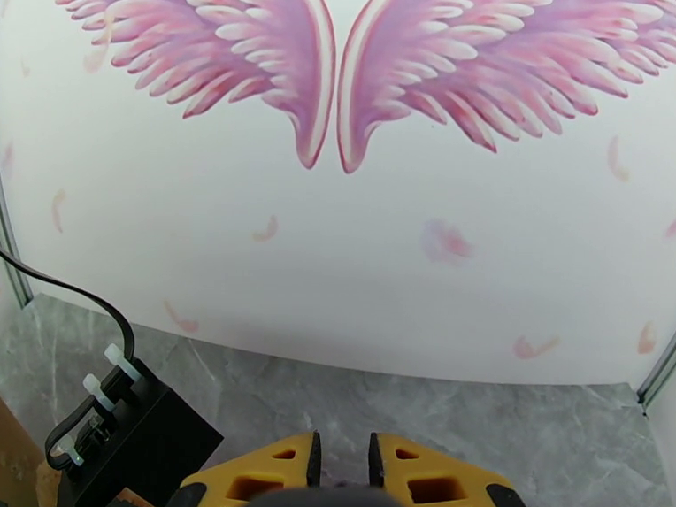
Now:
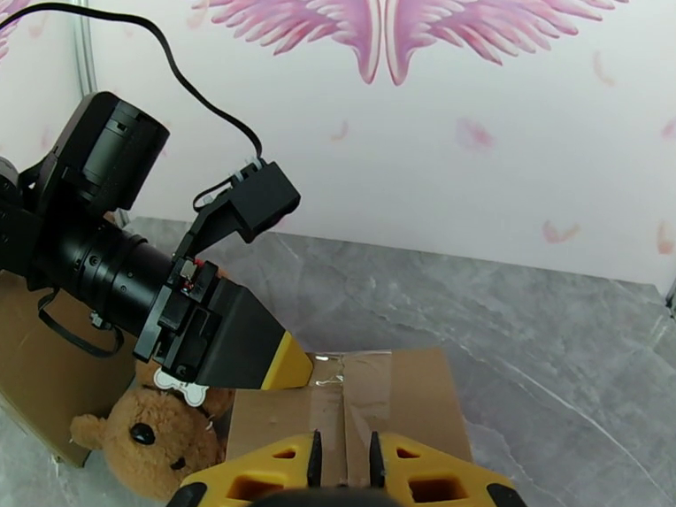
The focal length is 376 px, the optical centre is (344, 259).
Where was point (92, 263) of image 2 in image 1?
moved
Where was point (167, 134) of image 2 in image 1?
moved
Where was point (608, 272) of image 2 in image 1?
[580, 378]
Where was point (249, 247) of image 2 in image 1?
[158, 360]
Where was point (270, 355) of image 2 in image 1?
moved
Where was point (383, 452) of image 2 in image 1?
on the gripper
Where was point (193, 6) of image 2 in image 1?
[93, 41]
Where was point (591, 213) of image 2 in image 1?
[573, 325]
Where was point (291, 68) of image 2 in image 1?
[205, 138]
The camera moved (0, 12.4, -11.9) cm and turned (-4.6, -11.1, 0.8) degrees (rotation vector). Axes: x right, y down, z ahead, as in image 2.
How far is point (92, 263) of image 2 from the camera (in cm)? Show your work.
Same point in image 1: it moved, so can't triangulate
Depth ≈ 17.9 cm
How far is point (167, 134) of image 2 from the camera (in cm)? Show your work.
Same point in image 1: it moved, so can't triangulate
Depth ≈ 20.8 cm
